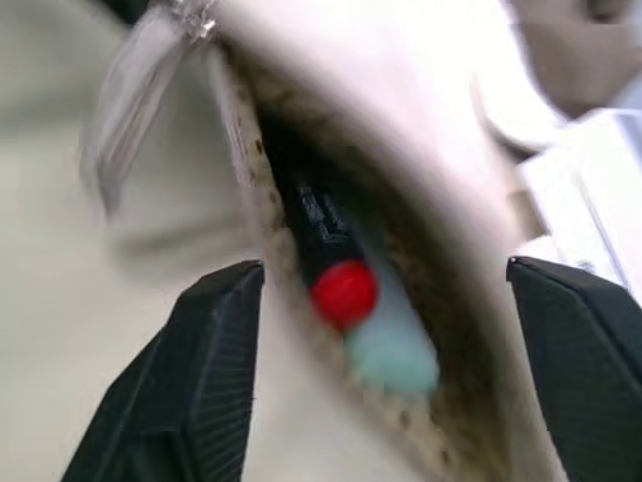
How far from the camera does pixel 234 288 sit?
0.080 m

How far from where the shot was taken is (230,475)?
0.239ft

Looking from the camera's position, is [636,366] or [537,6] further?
[537,6]

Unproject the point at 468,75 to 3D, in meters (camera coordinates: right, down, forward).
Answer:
(0.115, -0.129, 0.389)

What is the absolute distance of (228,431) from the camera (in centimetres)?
7.1

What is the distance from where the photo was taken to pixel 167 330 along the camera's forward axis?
2.86 inches

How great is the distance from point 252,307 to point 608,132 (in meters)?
0.299

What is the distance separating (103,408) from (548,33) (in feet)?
1.298

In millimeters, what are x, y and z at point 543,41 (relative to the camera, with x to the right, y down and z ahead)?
(164, -147, 363)

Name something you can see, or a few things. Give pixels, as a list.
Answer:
- highlighter [387,346]
- red marker [340,284]

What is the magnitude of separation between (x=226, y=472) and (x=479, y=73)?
0.379 m

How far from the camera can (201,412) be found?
2.45 inches

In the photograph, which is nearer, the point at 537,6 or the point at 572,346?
the point at 572,346

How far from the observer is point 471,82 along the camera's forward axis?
1.271 feet

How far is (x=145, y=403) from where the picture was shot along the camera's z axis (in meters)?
0.062

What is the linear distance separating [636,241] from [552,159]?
7.2 centimetres

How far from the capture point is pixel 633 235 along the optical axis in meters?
0.299
